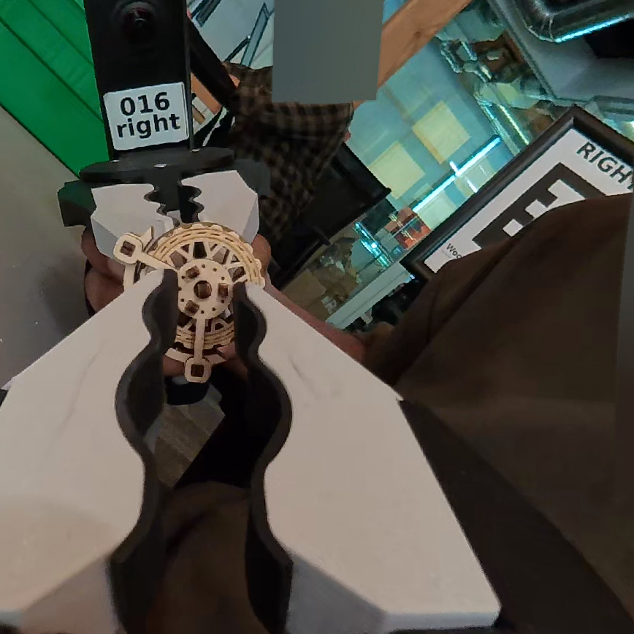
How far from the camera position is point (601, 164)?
86.5 centimetres

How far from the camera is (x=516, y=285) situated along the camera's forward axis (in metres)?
0.361

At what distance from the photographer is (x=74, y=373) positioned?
9.3cm

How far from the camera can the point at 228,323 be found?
15.4 centimetres

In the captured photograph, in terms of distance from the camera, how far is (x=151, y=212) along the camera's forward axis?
191mm

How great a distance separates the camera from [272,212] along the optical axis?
218.7 cm

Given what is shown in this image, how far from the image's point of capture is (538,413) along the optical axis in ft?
0.907

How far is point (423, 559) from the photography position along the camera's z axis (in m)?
0.072

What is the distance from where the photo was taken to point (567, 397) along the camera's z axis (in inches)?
11.05
